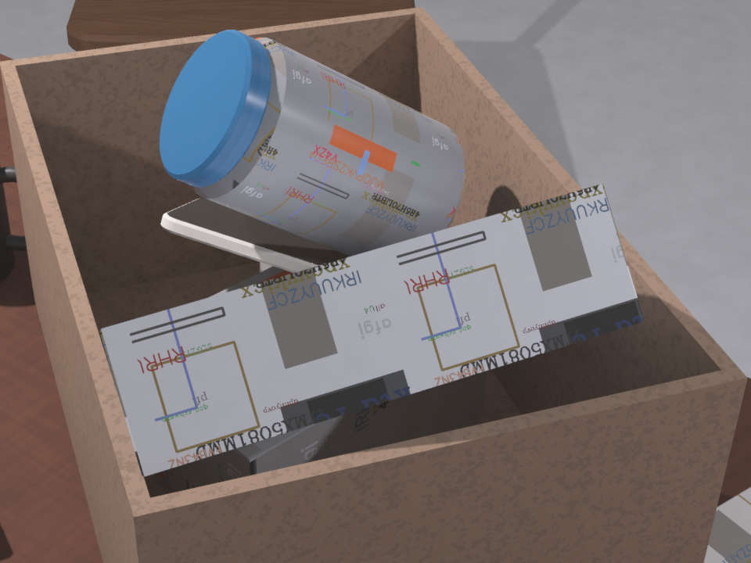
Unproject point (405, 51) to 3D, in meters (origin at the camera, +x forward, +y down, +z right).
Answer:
(0.878, -0.145, 0.019)

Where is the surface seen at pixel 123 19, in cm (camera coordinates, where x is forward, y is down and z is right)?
(174.4, -32.8, -31.5)

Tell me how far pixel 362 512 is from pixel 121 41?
4.126 feet

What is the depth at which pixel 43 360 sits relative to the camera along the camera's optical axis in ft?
2.784

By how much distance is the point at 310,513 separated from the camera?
541 mm

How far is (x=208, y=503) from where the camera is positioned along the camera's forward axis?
52.0 cm

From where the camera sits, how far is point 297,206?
2.276 ft

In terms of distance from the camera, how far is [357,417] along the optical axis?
0.724m

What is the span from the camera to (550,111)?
2531 mm

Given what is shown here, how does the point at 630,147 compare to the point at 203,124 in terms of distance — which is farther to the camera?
the point at 630,147

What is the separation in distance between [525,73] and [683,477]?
2101mm

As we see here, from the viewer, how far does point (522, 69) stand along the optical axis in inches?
104.84

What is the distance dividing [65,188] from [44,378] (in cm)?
11.7

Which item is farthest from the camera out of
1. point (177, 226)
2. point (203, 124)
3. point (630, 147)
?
point (630, 147)

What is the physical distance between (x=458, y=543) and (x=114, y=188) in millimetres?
381

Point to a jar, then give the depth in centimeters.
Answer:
(307,147), 67.6 centimeters

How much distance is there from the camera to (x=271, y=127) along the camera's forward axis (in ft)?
2.179

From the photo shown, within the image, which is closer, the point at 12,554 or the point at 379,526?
the point at 379,526
